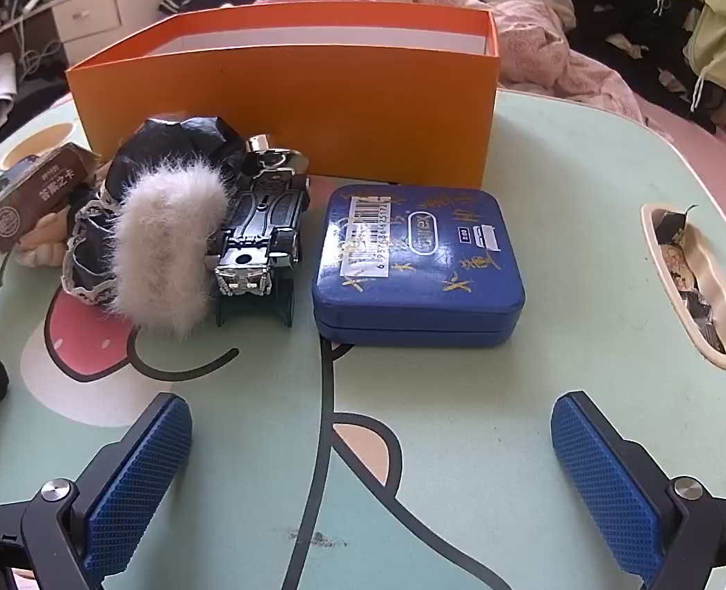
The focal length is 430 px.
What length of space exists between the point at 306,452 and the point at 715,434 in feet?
0.44

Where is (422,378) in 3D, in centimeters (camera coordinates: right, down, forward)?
(1.8, 2.5, 12.8)

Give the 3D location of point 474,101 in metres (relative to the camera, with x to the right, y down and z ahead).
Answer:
(0.049, -0.084, 0.170)

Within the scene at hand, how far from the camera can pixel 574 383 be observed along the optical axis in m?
0.12

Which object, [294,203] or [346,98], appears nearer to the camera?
[294,203]

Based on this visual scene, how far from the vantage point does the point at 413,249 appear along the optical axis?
0.447 ft

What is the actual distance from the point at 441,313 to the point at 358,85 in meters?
0.11

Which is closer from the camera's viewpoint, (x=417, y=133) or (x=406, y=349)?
(x=406, y=349)

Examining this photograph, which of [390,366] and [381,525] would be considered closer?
[381,525]

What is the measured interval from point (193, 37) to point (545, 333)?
0.32 meters

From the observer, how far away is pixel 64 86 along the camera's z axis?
4.129ft

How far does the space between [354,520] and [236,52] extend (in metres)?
0.19

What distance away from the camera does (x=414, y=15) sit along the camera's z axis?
0.24 meters

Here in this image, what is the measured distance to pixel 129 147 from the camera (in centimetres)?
14.8

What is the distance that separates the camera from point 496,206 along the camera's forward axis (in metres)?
0.15

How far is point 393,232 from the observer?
142 millimetres

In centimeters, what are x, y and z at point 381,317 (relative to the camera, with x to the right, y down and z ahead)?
(0.5, 0.7, 12.6)

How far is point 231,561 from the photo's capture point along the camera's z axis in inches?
3.53

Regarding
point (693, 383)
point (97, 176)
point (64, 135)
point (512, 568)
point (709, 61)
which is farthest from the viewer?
point (709, 61)

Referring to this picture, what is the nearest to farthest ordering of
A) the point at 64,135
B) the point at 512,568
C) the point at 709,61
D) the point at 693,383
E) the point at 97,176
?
the point at 512,568, the point at 693,383, the point at 97,176, the point at 64,135, the point at 709,61

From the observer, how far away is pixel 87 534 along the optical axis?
5.8cm

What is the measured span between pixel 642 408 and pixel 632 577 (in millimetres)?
56

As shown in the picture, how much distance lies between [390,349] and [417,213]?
0.05 meters
